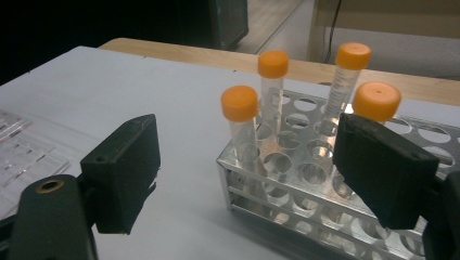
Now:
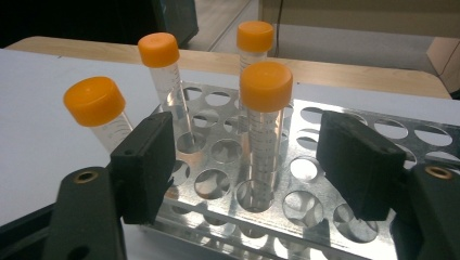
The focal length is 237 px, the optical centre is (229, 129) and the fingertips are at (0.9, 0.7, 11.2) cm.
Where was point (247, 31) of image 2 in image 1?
[350, 53]
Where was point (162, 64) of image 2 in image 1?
[275, 75]
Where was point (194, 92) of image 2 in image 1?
[284, 98]
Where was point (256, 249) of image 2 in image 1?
[335, 230]
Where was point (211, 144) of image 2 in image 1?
[305, 143]
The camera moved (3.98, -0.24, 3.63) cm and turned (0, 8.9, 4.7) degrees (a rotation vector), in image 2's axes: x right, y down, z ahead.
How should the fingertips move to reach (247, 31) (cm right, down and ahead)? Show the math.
Same point in image 1: (350, 53)
Lens distortion: small
Corrected for the turn = (350, 53) rotated by (0, -8.9, -4.7) degrees = (301, 50)
Shift in x = 301 − 247 = 54 px
Pixels from centre = 301 − 229 = 72 px
Depth = (focal length × move right − pixels from centre × move ahead) ÷ shift = (237 × 3.98 − 72 × 3.63) ÷ 54 = (943.26 − 261.36) ÷ 54 = 681.9 ÷ 54 = 12.6 cm
Right of the camera = (x − centre x) × depth ÷ focal length = (247 − 229) × 12.6 ÷ 237 = 1.0 cm
Down from the camera = (y − centre y) × depth ÷ focal length = (31 − 129) × 12.6 ÷ 237 = -5.2 cm
Offset = (right, down, depth) − fingertips = (1.0, -5.2, 12.6) − (0.9, 0.7, 11.2) = (0.1, -5.9, 1.4) cm
Between the fingers? no
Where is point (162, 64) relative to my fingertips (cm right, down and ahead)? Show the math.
Same point in image 1: (275, 75)
Lens distortion: small
Corrected for the turn = (275, 75) rotated by (0, -8.9, -4.7) degrees = (233, 74)
Shift in x = 233 − 162 = 71 px
Pixels from centre = 233 − 229 = 4 px
Depth = (focal length × move right − pixels from centre × move ahead) ÷ shift = (237 × 3.98 − 4 × 3.63) ÷ 71 = (943.26 − 14.52) ÷ 71 = 928.74 ÷ 71 = 13.1 cm
Right of the camera = (x − centre x) × depth ÷ focal length = (162 − 229) × 13.1 ÷ 237 = -3.7 cm
Down from the camera = (y − centre y) × depth ÷ focal length = (64 − 129) × 13.1 ÷ 237 = -3.6 cm
Offset = (right, down, depth) − fingertips = (-3.7, -3.6, 13.1) − (0.9, 0.7, 11.2) = (-4.6, -4.3, 1.9) cm
Between the fingers? no
